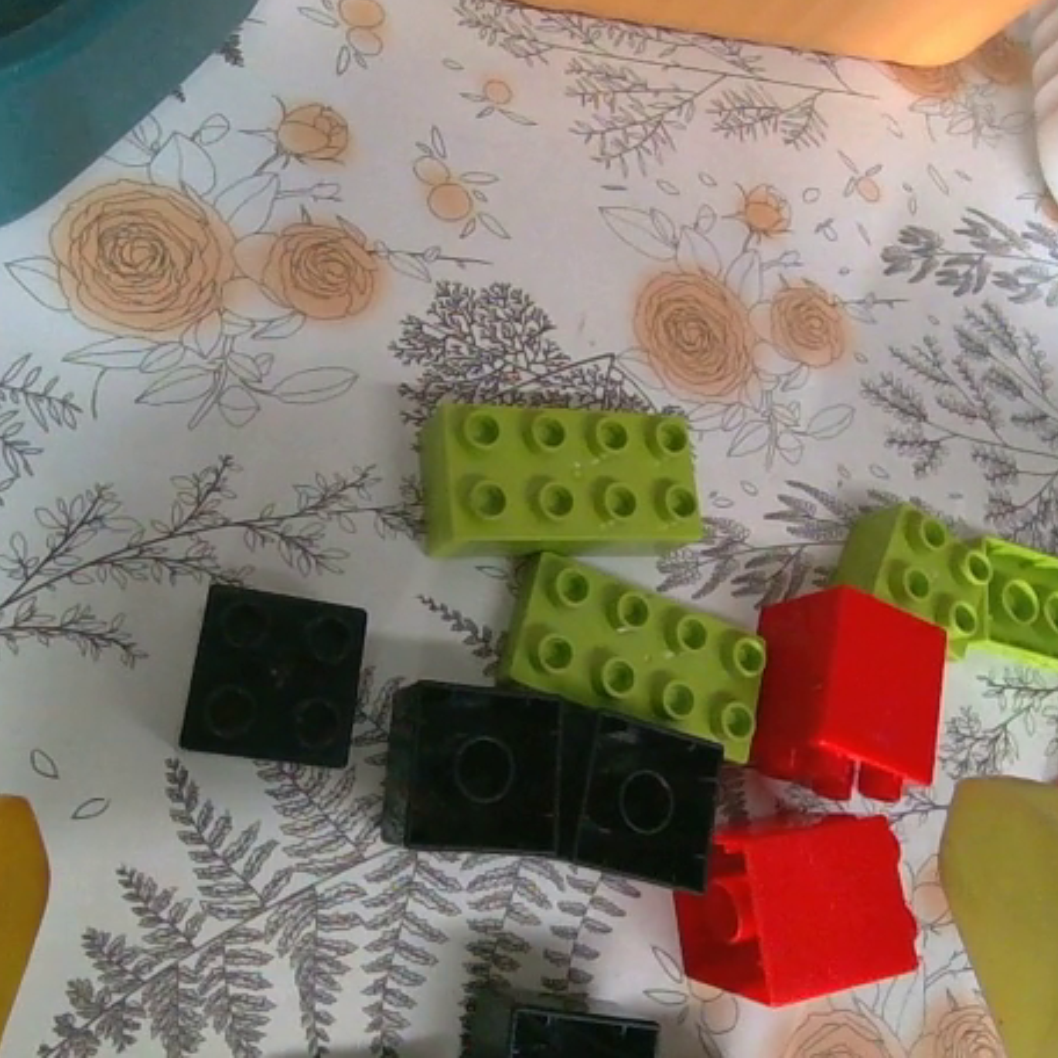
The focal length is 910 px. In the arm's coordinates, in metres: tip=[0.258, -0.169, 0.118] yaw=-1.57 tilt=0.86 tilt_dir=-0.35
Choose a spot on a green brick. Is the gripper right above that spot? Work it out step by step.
Green brick: at (602, 641)
Spot straight below the gripper: (307, 829)
Gap right in the picture ≈ 0.064 m
Gap up in the picture ≈ 0.040 m
Picture right, in the arm's axes = (cos(yaw), sin(yaw)) = (cos(-1.57), sin(-1.57)) = (0.001, -1.000)
Picture up, in the arm's axes = (-sin(yaw), cos(yaw)) = (1.000, 0.001)
Move = gap right × picture right + gap up × picture up = 0.064 × (0.001, -1.000) + 0.040 × (1.000, 0.001) = (0.040, -0.064) m
Goal = tip + move = (0.258, -0.169) + (0.040, -0.064) = (0.298, -0.233) m
Length of the move = √(0.040² + (-0.064)²) = 0.075 m
Lined up (within 0.02 m)? 0.075 ≥ 0.02, so no
